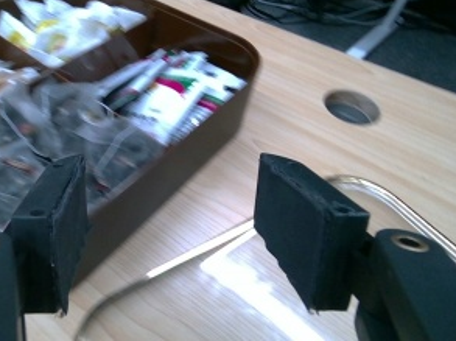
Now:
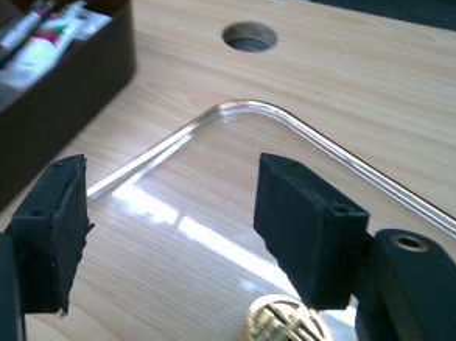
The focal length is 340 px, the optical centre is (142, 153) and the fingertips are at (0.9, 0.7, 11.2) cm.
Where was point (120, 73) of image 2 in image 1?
[231, 128]
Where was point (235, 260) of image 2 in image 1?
out of view
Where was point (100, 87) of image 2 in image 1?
[215, 141]
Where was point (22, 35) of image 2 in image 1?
[150, 80]
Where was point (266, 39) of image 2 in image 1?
[366, 111]
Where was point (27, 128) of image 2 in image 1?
[159, 178]
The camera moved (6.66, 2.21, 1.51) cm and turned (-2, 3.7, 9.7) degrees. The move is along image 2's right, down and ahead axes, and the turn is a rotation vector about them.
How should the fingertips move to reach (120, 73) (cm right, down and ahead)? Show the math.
In image 1: (231, 128)
Lens distortion: small
With the camera's turn undone = (231, 128) rotated by (2, -3.7, -9.7) degrees = (202, 104)
Parallax in x = 202 - 120 = 82 px
Pixels from centre = 202 - 142 = 60 px
Depth = (focal length * move right - pixels from centre * move ahead) / parallax = (340 * 6.66 - 60 * 1.51) / 82 = (2264.4 - 90.6) / 82 = 2173.8 / 82 = 26.5 cm
Right of the camera = (x - centre x) * depth / focal length = (120 - 142) * 26.5 / 340 = -1.7 cm
Down from the camera = (y - centre y) * depth / focal length = (73 - 153) * 26.5 / 340 = -6.2 cm
From the fingertips = (right, down, depth) - fingertips = (-1.7, -6.2, 26.5) - (0.9, 0.7, 11.2) = (-2.6, -6.9, 15.3) cm
Between the fingers? no
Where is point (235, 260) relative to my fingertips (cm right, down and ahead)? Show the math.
In image 1: out of view, so can't triangulate
Depth ~ 18.5 cm
Right of the camera = (x - centre x) * depth / focal length = (235 - 142) * 18.5 / 340 = 5.1 cm
Down from the camera = (y - centre y) * depth / focal length = (260 - 153) * 18.5 / 340 = 5.8 cm
From the fingertips = (right, down, depth) - fingertips = (5.1, 5.8, 18.5) - (0.9, 0.7, 11.2) = (4.2, 5.1, 7.3) cm
Between the fingers? no
